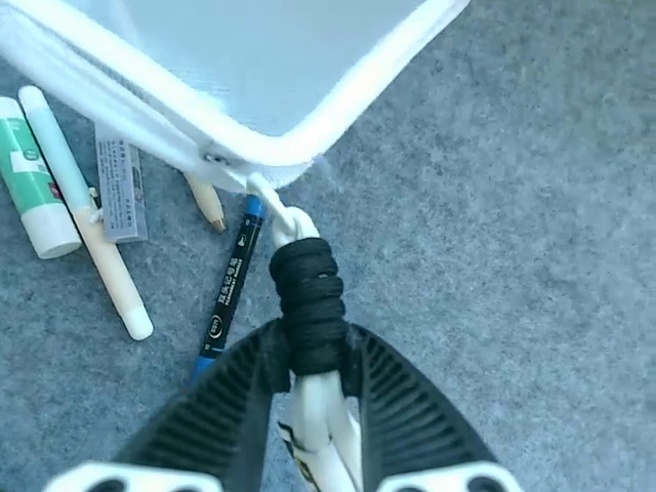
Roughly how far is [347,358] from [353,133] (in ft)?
0.533

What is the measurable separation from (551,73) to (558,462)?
213 millimetres

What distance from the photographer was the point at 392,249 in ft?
0.809

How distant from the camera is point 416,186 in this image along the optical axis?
25.1cm

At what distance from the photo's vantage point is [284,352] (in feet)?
0.384

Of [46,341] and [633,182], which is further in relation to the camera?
[633,182]

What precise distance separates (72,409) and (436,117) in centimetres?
24.0

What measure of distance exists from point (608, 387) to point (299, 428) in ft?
0.679

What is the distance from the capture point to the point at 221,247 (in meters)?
0.240

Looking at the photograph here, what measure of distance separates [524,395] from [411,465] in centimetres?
19.0

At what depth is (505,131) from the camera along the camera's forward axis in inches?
10.16

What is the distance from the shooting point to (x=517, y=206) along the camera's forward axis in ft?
0.835

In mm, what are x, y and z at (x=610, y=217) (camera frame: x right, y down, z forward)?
(150, -16, 259)

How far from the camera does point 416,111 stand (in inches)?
10.04

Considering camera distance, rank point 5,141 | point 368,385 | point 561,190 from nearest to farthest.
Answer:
point 368,385, point 5,141, point 561,190

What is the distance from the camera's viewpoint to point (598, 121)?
0.263m

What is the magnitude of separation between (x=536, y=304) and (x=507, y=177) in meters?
0.071

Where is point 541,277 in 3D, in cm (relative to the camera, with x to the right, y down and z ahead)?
(11.0, 1.7, 25.2)

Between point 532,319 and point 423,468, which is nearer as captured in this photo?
point 423,468

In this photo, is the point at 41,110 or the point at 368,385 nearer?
the point at 368,385

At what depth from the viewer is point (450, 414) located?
0.091 meters

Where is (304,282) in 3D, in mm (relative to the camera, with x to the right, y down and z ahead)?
(-9, 9, 119)

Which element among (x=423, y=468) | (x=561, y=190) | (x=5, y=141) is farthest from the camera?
(x=561, y=190)
